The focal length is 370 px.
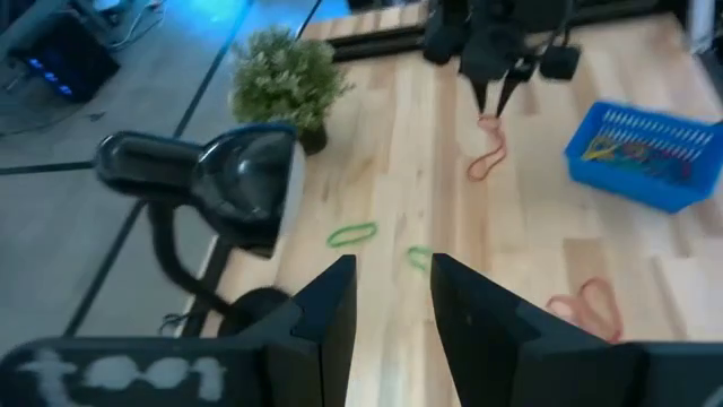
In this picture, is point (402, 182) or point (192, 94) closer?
point (402, 182)

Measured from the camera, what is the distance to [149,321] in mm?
1581

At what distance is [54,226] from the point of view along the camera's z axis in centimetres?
213.2

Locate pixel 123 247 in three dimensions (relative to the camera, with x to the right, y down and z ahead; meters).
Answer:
(-1.250, 0.206, 1.886)

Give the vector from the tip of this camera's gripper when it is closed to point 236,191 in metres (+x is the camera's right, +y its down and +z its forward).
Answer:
(-0.116, -0.032, 0.195)

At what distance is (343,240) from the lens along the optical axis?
55.4 cm

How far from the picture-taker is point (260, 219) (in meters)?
0.302

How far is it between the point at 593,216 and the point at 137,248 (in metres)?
2.022

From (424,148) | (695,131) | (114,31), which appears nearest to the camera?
(695,131)

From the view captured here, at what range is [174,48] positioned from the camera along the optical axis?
10.585 feet

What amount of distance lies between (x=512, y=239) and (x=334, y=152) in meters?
0.338

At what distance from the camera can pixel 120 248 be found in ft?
6.193

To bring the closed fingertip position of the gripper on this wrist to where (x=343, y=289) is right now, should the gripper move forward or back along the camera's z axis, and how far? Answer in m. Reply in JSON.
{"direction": "back", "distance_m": 0.029}

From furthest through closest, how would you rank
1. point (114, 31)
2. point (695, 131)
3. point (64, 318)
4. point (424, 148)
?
1. point (114, 31)
2. point (64, 318)
3. point (424, 148)
4. point (695, 131)

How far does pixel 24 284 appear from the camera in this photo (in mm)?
1915

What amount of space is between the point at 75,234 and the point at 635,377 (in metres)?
2.607

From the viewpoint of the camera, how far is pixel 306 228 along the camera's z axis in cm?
58.3

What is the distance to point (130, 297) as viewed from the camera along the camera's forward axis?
1.685 metres

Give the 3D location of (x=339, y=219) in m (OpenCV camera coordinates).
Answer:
(-0.039, 0.020, 0.577)

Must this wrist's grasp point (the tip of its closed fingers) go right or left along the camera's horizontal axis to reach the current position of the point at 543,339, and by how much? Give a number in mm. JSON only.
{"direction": "right", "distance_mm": 19}

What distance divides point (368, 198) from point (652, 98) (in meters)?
0.458

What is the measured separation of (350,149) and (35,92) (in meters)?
4.028

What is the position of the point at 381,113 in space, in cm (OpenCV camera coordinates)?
(3.2, -17.6, 69.0)

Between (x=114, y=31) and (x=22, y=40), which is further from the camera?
(x=114, y=31)

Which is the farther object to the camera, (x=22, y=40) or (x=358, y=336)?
(x=22, y=40)

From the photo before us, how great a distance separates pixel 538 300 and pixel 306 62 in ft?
1.448

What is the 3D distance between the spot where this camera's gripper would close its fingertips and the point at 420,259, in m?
0.403
